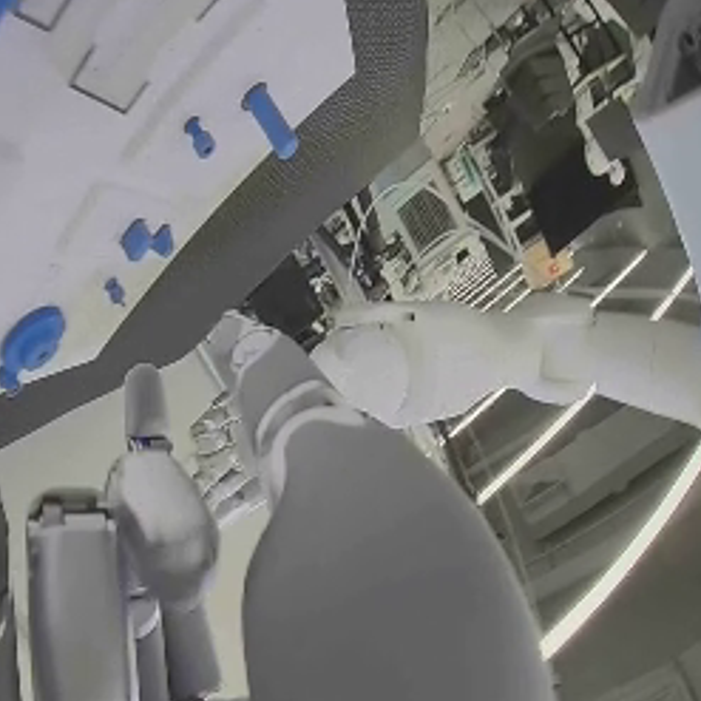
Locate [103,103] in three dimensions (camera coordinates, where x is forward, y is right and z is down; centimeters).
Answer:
(14.8, -10.5, -10.2)

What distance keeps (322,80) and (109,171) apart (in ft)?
0.615

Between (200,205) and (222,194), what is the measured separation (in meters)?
0.026

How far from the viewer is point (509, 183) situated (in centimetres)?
284.9

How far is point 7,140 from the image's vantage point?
12.2 centimetres

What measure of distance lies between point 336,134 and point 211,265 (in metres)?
0.207

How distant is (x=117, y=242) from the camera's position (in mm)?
267

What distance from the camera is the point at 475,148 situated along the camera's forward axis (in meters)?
2.893

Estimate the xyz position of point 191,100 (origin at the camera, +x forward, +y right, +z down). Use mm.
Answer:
(211, -86, -128)

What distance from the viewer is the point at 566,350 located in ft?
1.555

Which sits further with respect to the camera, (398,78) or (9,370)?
(398,78)

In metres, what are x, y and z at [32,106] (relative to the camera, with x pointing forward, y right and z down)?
(0.124, -0.128, -0.099)

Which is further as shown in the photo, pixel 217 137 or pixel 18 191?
pixel 217 137

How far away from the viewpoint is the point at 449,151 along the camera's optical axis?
2.934 meters

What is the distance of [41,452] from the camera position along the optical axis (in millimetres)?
767

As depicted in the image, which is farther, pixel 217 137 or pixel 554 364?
pixel 554 364

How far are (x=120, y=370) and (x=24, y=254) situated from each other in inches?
16.27

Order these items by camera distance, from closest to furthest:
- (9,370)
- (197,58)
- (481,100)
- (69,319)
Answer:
(197,58) < (9,370) < (69,319) < (481,100)

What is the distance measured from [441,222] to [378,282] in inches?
71.85

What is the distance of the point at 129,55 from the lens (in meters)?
0.138

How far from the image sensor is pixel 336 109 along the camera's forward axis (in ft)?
1.234

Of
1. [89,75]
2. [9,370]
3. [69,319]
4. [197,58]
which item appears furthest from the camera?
[69,319]

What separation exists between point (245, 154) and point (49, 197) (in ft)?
0.574
